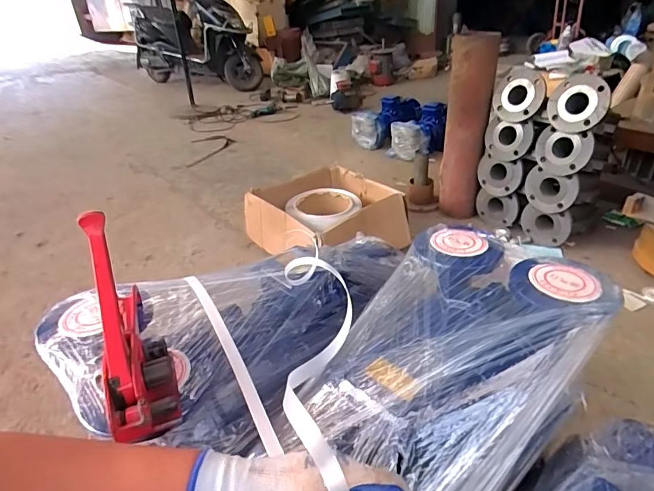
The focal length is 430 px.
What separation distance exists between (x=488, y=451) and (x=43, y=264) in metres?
1.886

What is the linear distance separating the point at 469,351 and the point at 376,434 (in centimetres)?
16.8

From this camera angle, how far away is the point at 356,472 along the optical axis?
33.4cm

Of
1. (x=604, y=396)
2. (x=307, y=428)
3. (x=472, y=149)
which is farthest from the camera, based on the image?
(x=472, y=149)

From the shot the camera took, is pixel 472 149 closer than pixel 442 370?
No

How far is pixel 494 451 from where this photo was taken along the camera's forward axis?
1.664ft

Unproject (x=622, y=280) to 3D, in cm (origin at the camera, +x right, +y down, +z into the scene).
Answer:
(98.4, 11.6, 142.7)

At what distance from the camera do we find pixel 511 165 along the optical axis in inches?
63.84

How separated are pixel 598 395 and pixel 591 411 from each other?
43mm

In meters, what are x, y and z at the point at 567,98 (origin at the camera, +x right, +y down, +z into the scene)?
(0.780, -0.475, 1.385)

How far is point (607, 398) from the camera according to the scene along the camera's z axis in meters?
1.025

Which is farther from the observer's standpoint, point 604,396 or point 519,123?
point 519,123

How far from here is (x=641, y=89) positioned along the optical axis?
1.890 meters

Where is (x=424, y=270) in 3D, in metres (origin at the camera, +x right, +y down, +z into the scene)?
(0.168, 0.044, 0.740)

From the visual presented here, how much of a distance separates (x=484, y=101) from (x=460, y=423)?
141.7 cm

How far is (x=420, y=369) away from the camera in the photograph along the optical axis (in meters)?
0.544

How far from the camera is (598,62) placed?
90.02 inches

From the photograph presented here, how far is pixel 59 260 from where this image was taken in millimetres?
1837

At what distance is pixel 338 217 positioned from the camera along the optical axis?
153.2cm

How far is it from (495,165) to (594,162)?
1.082 ft

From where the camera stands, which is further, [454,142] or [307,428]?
[454,142]

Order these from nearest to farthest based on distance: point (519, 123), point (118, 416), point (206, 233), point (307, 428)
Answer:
point (307, 428) < point (118, 416) < point (519, 123) < point (206, 233)

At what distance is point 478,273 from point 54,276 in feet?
5.324
